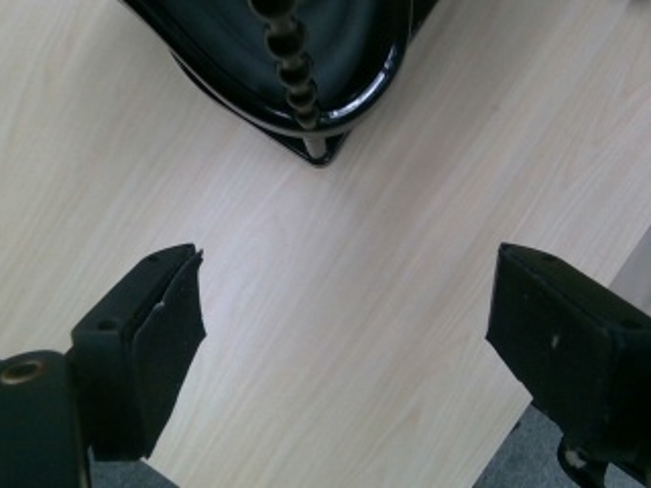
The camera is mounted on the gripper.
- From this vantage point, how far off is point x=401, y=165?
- Roughly 36.5 cm.
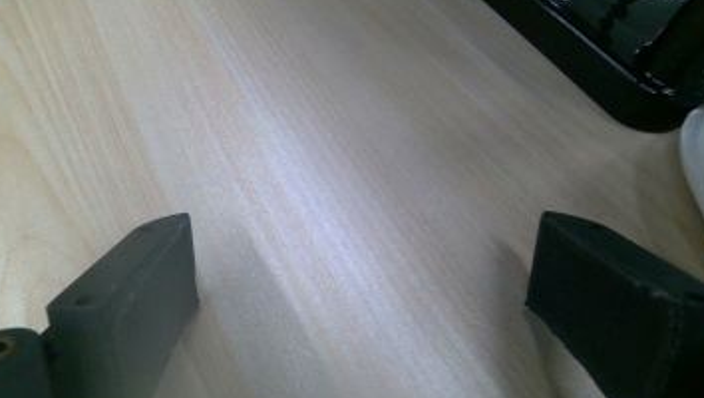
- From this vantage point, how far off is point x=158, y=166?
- Roughly 11.9 cm.
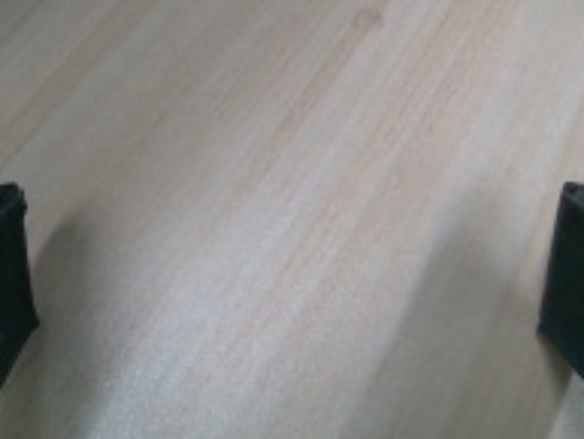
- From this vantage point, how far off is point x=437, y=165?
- Roughly 11.9 cm.
